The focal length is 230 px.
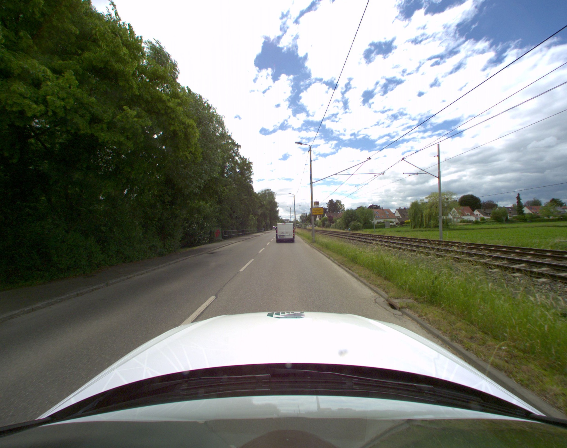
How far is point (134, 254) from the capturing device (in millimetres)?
11389

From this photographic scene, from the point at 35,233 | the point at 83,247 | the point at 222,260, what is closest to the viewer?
the point at 35,233

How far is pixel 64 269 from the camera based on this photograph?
7.93 metres

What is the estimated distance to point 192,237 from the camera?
24944 millimetres

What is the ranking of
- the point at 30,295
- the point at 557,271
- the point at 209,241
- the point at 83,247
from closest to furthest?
1. the point at 30,295
2. the point at 557,271
3. the point at 83,247
4. the point at 209,241

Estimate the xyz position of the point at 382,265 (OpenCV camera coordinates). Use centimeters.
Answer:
(280, 115, 639)

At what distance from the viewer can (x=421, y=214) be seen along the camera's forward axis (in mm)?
78233

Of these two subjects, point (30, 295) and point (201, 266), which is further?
point (201, 266)

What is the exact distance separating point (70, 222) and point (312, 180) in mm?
16138

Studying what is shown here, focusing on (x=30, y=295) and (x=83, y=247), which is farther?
(x=83, y=247)

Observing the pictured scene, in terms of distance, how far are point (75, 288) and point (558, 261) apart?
15.5 meters

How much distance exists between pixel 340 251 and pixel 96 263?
10.7m

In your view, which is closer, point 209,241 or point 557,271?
point 557,271

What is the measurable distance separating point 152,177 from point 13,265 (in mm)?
5305

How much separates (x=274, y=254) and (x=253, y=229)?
146ft

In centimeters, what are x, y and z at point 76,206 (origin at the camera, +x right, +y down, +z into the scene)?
(-856, -69, 937)

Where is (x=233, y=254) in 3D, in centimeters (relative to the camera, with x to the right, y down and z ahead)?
(-292, 180, 1325)

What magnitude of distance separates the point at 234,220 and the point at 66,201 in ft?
85.4

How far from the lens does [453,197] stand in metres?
72.5

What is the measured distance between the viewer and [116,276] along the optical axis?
7.64 metres

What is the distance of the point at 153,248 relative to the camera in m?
13.2

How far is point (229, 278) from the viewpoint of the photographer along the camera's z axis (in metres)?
6.82

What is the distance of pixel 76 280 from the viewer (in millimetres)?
7348
